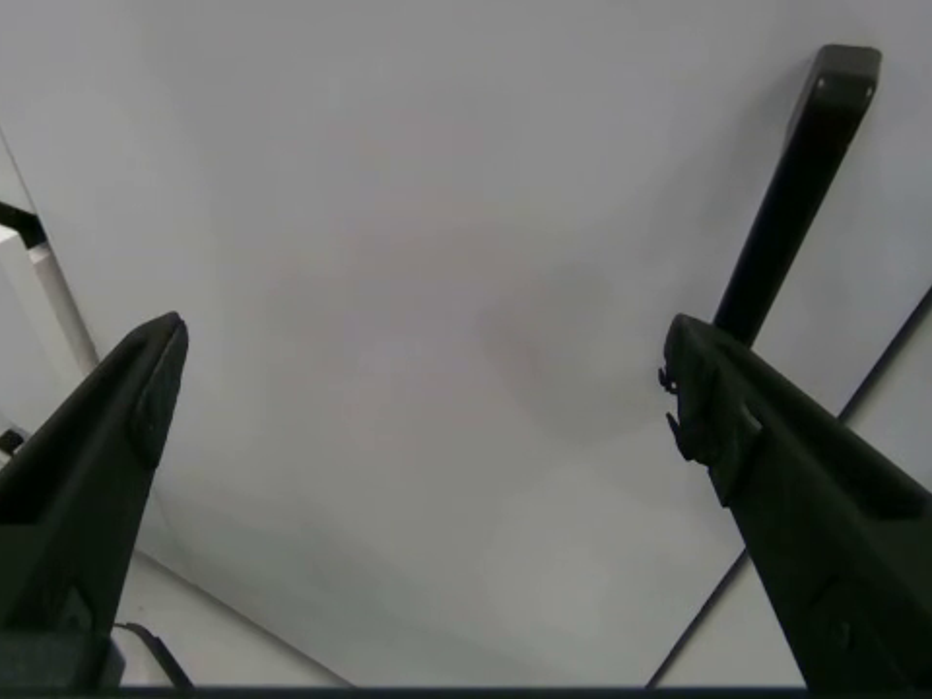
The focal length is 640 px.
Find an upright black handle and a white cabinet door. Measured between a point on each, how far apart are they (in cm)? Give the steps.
Upright black handle: pixel (797, 195), depth ≈ 14.7 cm
White cabinet door: pixel (410, 292), depth ≈ 23.3 cm
Offset in the image plane ≈ 8.8 cm
Depth offset = 23.3 − 14.7 = 8.6 cm
Straight-line distance = √(offset in the image plane² + depth offset²) = √(8.8² + 8.6²) = 12.3 cm
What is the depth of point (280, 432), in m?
0.348
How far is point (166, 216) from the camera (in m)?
0.282
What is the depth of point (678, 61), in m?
0.146
